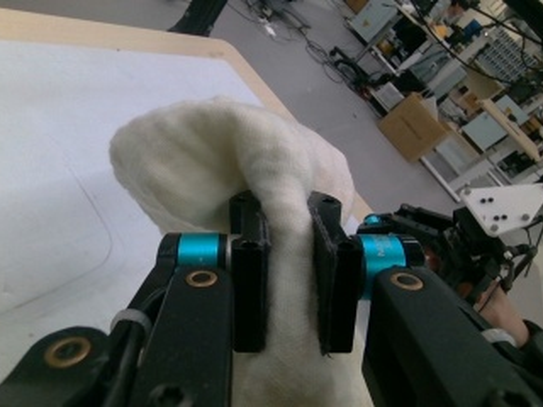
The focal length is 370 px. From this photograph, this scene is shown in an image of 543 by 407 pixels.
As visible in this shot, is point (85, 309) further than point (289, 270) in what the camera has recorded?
Yes

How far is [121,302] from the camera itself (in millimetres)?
240

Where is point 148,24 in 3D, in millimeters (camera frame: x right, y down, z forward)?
(-616, -894, 1792)

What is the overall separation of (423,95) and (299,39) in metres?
1.16

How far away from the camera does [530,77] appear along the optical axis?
3.76m

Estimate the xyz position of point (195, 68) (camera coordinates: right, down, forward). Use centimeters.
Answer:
(-10.2, -18.2, 48.9)

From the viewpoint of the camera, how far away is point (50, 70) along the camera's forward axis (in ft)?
1.05

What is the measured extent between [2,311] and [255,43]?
8.618 ft

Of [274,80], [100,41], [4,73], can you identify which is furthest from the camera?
[274,80]

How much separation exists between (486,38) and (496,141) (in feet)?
3.71

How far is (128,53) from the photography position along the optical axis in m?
0.41

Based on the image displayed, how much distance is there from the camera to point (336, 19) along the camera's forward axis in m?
4.39

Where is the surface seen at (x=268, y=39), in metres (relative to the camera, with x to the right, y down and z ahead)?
(-0.024, -1.225, 2.753)

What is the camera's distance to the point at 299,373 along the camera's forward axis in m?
0.08

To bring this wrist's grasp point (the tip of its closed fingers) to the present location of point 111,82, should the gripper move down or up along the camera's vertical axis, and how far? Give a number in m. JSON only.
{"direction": "up", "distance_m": 0.131}

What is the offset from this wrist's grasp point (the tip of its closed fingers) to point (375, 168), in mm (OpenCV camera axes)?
(687, -239, 2394)

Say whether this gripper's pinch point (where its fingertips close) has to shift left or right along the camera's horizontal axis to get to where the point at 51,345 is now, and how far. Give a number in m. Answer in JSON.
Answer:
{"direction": "left", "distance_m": 0.035}

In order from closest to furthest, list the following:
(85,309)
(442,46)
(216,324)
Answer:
(216,324), (85,309), (442,46)

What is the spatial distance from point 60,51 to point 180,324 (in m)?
0.38

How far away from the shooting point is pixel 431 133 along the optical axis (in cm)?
289.2

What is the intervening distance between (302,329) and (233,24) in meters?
2.73

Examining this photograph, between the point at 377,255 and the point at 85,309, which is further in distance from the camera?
the point at 85,309

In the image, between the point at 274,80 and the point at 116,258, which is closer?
the point at 116,258

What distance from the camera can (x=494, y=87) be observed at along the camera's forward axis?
3.87 metres

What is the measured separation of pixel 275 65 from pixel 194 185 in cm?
258.4

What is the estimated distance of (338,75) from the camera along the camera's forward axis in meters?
3.30

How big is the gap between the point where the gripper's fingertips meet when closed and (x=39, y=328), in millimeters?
172
